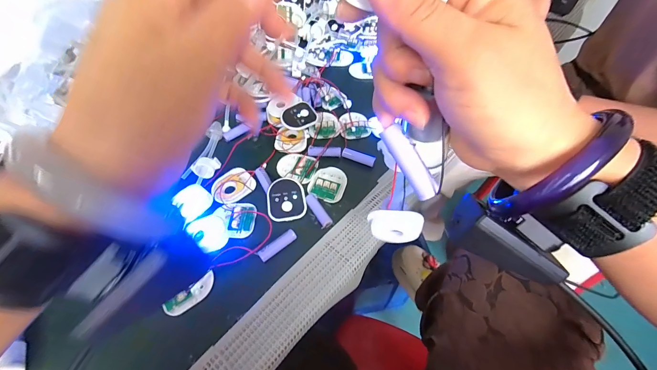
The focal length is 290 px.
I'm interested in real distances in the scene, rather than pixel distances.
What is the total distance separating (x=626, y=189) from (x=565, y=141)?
0.032 m

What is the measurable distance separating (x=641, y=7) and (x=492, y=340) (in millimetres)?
507

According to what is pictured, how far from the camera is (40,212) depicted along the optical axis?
0.110 meters

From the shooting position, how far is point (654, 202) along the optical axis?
4.78 inches

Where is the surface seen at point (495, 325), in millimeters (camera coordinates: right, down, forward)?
(138, 116, 239)

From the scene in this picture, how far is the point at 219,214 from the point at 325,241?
0.143 m

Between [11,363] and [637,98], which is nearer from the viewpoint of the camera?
[11,363]

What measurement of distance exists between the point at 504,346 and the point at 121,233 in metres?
0.283

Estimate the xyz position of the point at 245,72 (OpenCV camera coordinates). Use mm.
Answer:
(-146, -197, 508)

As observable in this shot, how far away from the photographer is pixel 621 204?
125 millimetres

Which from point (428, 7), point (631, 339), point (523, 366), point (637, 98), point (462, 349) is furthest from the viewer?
point (637, 98)

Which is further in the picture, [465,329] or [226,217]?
[226,217]

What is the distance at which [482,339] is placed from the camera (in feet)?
0.807

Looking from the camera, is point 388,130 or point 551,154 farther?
point 388,130

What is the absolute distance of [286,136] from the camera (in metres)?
0.462

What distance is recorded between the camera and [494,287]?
243mm

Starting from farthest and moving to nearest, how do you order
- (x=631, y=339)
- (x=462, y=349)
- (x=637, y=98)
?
(x=637, y=98), (x=631, y=339), (x=462, y=349)

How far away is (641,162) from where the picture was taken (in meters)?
0.123

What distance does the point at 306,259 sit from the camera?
1.139ft

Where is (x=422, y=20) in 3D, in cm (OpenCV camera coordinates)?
(3.8, -6.6, 11.6)

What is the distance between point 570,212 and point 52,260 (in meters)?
0.226

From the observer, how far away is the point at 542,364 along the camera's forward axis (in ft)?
0.742

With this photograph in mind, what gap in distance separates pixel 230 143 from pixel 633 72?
602mm
